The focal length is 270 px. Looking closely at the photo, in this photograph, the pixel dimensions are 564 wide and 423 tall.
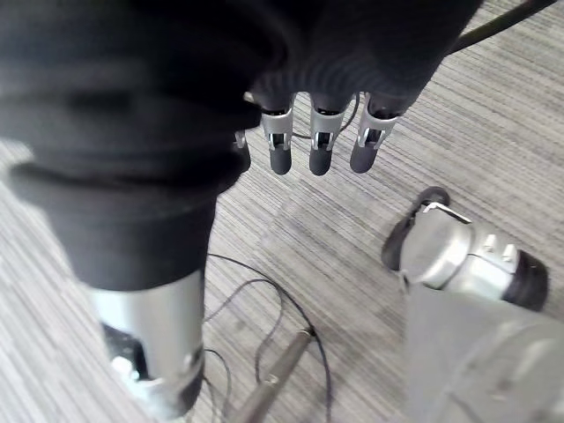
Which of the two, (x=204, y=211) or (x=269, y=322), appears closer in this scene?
(x=204, y=211)

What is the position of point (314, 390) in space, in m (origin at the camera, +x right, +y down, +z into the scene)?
(0.091, 0.393, 0.619)

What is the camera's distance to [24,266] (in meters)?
1.010

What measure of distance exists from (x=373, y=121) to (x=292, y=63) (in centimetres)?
7.5

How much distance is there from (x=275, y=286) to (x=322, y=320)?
0.134 m

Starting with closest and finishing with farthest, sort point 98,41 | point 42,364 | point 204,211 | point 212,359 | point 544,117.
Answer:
point 98,41 → point 204,211 → point 544,117 → point 212,359 → point 42,364

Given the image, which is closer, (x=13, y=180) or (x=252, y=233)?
(x=13, y=180)

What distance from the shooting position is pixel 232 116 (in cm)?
6.1

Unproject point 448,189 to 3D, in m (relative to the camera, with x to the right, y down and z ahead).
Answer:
(0.355, -0.064, 0.543)

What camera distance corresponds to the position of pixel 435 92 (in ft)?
1.819

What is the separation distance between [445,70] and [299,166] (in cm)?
35.6

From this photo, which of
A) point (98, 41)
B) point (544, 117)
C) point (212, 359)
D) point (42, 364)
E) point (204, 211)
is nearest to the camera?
point (98, 41)

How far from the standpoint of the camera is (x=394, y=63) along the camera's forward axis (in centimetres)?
6.8

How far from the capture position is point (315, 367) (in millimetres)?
619

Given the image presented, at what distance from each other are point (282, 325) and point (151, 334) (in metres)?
0.616

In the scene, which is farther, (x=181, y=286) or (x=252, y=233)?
(x=252, y=233)

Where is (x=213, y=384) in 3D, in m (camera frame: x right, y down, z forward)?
(-0.161, 0.431, 0.705)

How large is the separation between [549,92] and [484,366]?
61.0 centimetres

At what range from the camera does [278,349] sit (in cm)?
64.9

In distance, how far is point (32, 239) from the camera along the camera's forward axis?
3.279 ft

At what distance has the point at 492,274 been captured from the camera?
0.243 metres

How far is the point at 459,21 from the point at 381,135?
84mm

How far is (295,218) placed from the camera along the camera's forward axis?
63.7 centimetres
